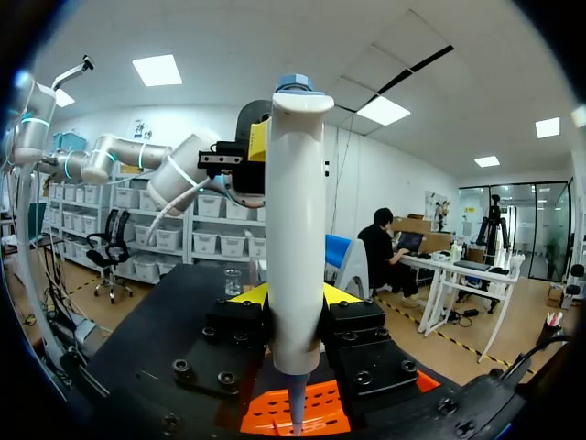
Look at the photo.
depth from camera for the spot at (163, 259)
1. 6 feet
2. 13 feet
3. 3 feet
Answer: 1. 6 feet
Next: the spot at (186, 324) or the pipette at (295, 229), which is closer to the camera?
1. the spot at (186, 324)
2. the pipette at (295, 229)
Answer: 2. the pipette at (295, 229)
Where along the depth axis is the spot at (265, 269), counting from the camera?
1. 3 feet
2. 5 feet
Answer: 1. 3 feet
What's the spatial distance between the spot at (239, 262) and the pipette at (295, 229)?
1. 8 feet
2. 5 feet
Answer: 1. 8 feet
What's the range from the camera to the spot at (239, 262)?
1. 8 feet
2. 4 feet
3. 2 feet
4. 1 foot
Answer: 1. 8 feet
what is distance of the spot at (138, 190) to the camera
1. 4 feet
2. 6 feet
Answer: 2. 6 feet
Which object, the spot at (347, 268) or the spot at (223, 230), has more distance to the camera?
1. the spot at (347, 268)
2. the spot at (223, 230)
Answer: 2. the spot at (223, 230)
